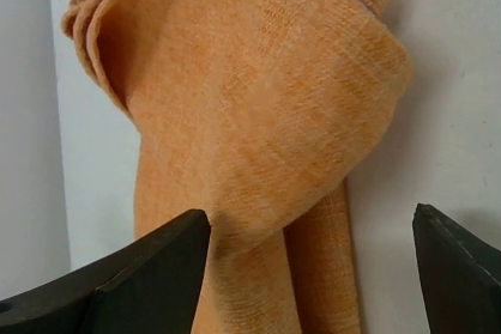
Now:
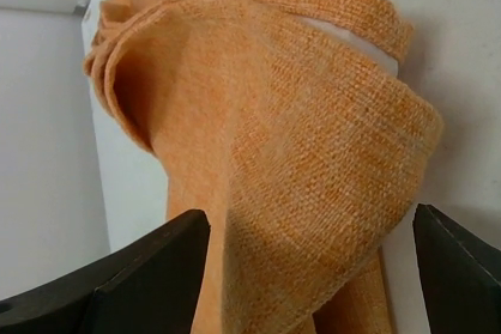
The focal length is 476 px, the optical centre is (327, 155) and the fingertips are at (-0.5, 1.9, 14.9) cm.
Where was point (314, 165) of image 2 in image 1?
[301, 91]
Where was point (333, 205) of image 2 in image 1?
[317, 125]
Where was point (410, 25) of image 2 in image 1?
out of view
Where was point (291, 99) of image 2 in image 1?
[281, 40]
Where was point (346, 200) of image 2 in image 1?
[328, 121]
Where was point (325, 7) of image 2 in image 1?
out of view
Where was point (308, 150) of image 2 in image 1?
[296, 78]
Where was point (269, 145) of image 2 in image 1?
[256, 82]
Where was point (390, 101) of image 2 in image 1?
[371, 38]
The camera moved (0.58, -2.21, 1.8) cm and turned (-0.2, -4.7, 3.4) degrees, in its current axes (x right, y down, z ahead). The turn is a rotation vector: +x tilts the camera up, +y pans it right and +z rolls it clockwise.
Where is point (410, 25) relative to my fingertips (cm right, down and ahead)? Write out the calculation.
Match in image 1: out of view, so can't triangulate
Depth by eye: about 15.5 cm
Right of the camera = (x - centre x) * depth / focal length = (410 - 327) * 15.5 / 476 = 2.7 cm
Down from the camera = (y - centre y) * depth / focal length = (25 - 155) * 15.5 / 476 = -4.2 cm
From the fingertips = (right, down, depth) - fingertips = (2.7, -4.2, 15.5) - (-0.5, 1.9, 14.9) = (3.2, -6.1, 0.6) cm
Would the fingertips close on that exact spot? no
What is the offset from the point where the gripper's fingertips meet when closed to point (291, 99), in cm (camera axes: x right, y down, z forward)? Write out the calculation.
Match in image 1: (281, 40)
Lens distortion: small
With the camera's turn undone = (281, 40) rotated by (0.2, 4.7, -3.4) degrees = (313, 41)
Parallax in y = 41 - 99 = -58 px
Pixels from centre = 41 - 155 = -114 px
Depth = (focal length * move down - pixels from centre * move ahead) / parallax = (476 * (-2.21) - (-114) * 1.8) / (-58) = (-1051.96 - (-205.2)) / (-58) = -846.76 / (-58) = 14.6 cm
Right of the camera = (x - centre x) * depth / focal length = (291 - 327) * 14.6 / 476 = -1.1 cm
Down from the camera = (y - centre y) * depth / focal length = (99 - 155) * 14.6 / 476 = -1.7 cm
From the fingertips = (right, down, depth) - fingertips = (-1.1, -1.7, 14.6) - (-0.5, 1.9, 14.9) = (-0.6, -3.6, -0.3) cm
Would the fingertips close on that exact spot? no
